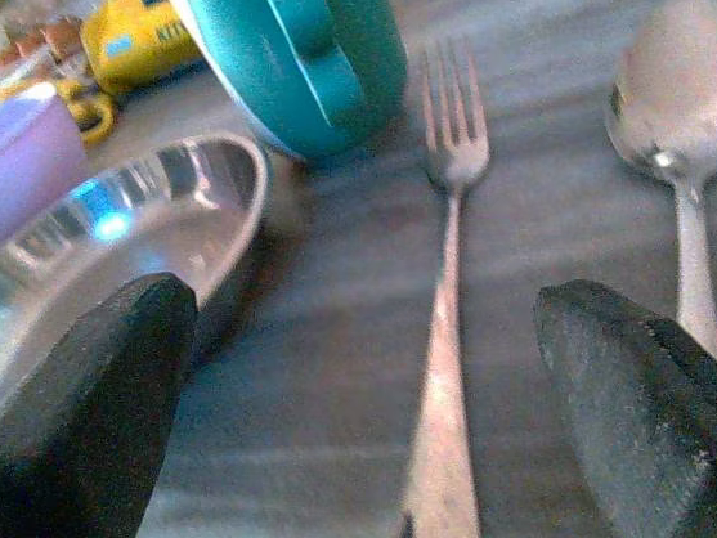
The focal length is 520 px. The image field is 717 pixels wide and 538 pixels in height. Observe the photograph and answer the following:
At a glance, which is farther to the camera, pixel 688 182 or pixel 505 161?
pixel 505 161

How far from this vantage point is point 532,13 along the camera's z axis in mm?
232

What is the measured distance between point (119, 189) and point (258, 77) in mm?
98

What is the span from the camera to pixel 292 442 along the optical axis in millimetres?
125

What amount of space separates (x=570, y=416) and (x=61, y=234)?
234 mm

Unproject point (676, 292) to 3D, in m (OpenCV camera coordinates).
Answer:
(0.066, 0.005, 0.109)

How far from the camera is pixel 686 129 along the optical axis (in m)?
0.129

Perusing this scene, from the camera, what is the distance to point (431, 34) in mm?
263

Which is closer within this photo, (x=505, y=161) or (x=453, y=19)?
(x=505, y=161)

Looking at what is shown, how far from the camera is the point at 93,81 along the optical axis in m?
0.418

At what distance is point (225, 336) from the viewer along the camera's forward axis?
163mm

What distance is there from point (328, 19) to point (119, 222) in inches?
5.71

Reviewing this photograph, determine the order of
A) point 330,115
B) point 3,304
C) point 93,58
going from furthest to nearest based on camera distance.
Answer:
1. point 93,58
2. point 3,304
3. point 330,115

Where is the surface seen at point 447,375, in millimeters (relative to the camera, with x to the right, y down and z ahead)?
(20, 24, 119)

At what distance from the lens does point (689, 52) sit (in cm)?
13.8

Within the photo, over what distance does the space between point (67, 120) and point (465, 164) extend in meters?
0.219

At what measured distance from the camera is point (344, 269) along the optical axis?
16.2 cm
